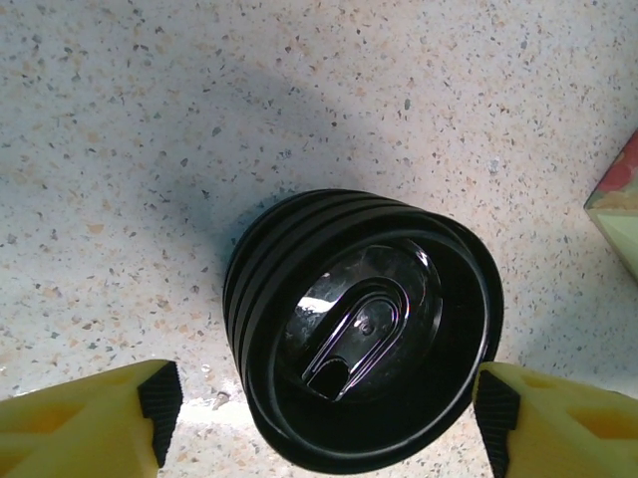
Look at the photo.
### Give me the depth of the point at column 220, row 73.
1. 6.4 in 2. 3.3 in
1

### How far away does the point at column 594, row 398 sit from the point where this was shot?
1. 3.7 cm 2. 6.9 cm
2

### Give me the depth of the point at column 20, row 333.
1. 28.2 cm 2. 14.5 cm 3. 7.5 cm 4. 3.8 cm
2

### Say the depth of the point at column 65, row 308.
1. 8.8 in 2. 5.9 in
2

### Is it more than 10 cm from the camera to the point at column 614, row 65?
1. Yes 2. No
1

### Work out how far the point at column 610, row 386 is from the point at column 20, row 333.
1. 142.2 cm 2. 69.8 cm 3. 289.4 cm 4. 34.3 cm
4

